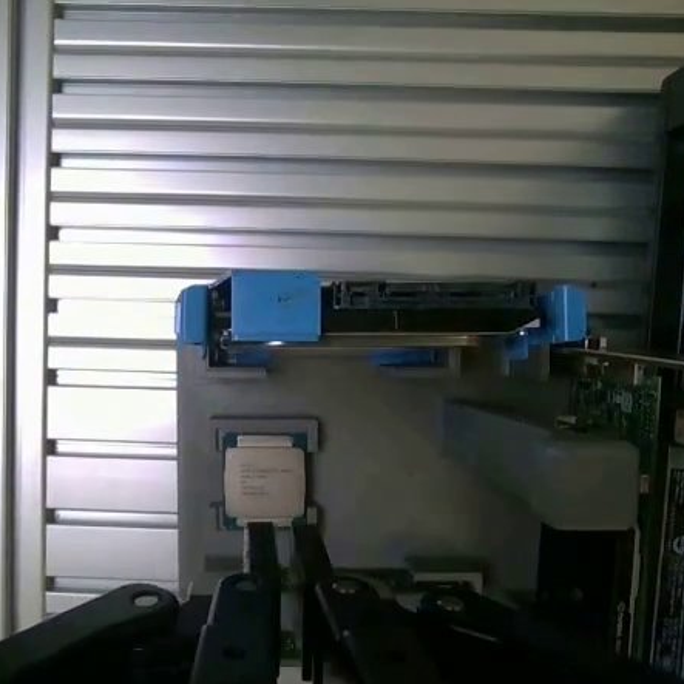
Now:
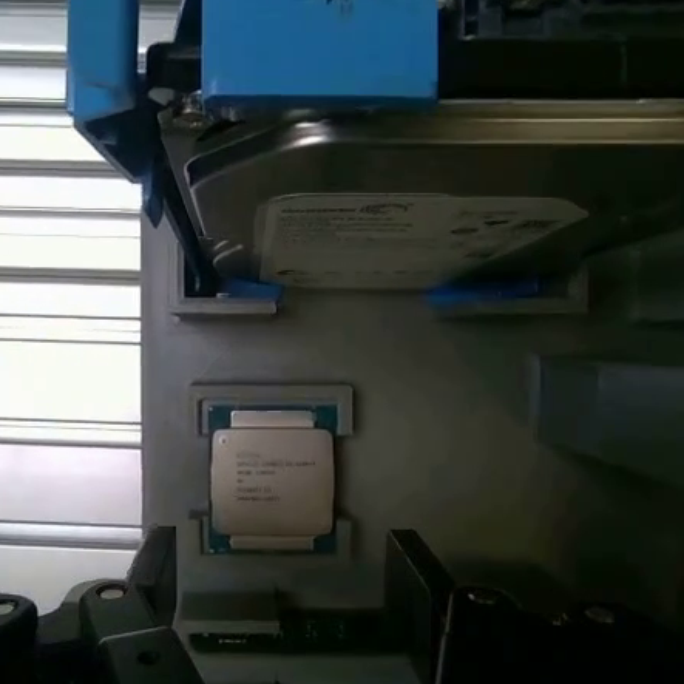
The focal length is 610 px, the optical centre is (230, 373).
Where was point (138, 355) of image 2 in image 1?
[175, 397]
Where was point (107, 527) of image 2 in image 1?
[155, 513]
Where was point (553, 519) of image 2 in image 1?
[454, 507]
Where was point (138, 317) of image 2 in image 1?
[175, 371]
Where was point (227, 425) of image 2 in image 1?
[235, 445]
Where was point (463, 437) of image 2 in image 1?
[393, 452]
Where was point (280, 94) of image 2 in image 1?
[261, 338]
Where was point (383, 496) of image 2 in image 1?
[340, 492]
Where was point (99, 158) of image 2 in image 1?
[149, 264]
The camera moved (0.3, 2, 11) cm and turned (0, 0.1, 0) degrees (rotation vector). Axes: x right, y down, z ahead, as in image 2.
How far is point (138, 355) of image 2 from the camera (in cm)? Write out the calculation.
In image 1: (175, 397)
Lens distortion: small
Corrected for the turn = (175, 397) rotated by (0, -0.1, 0) degrees = (174, 397)
Shift in y = 397 - 355 = 42 px
Pixels from centre = 397 - 373 = 24 px
Depth = (focal length * move down - pixels from centre * move ahead) / shift = (610 * 2 - 24 * 11) / 42 = (1220 - 264) / 42 = 956 / 42 = 22.8 cm
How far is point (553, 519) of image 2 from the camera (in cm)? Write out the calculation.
In image 1: (454, 507)
Lens distortion: small
Corrected for the turn = (454, 507) rotated by (0, -0.1, 0) degrees = (453, 507)
Shift in x = 453 - 553 = -100 px
Pixels from centre = 453 - 230 = 223 px
Depth = (focal length * move right - pixels from centre * move ahead) / shift = (610 * 0.3 - 223 * 11) / (-100) = (183 - 2453) / (-100) = -2270 / (-100) = 22.7 cm
